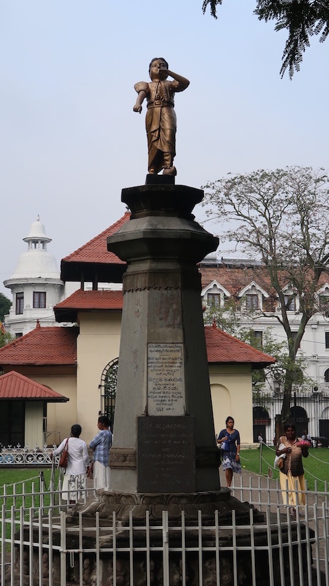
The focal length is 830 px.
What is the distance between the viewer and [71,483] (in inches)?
479

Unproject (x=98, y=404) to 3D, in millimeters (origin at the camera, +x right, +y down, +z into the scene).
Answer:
(-2766, 4656, 34724)

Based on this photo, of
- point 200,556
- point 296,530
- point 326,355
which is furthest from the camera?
point 326,355

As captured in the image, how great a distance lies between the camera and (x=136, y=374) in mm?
8120

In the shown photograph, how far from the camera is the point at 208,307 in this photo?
5045 centimetres

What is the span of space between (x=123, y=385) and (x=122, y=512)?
4.19 ft

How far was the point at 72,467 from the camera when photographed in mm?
12162

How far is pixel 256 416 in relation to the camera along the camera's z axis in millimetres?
57756

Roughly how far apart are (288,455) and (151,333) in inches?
199

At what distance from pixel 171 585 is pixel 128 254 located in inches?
128

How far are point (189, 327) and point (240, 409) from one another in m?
29.1

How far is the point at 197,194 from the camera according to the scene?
28.7 feet

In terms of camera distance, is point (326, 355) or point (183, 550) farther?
point (326, 355)

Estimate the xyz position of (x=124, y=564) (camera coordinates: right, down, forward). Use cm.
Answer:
(-33, 226, 692)

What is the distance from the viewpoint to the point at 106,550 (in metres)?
6.64

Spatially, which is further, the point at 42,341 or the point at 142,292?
the point at 42,341

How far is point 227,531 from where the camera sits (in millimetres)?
7236

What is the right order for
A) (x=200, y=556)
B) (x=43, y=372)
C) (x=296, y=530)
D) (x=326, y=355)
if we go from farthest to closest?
(x=326, y=355)
(x=43, y=372)
(x=296, y=530)
(x=200, y=556)

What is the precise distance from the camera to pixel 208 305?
168 feet

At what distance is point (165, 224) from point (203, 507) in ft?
9.07

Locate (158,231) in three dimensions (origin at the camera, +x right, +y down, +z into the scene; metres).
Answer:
(-0.06, -0.60, 8.14)

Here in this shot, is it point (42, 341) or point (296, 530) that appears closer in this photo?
point (296, 530)

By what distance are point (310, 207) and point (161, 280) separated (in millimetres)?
34569
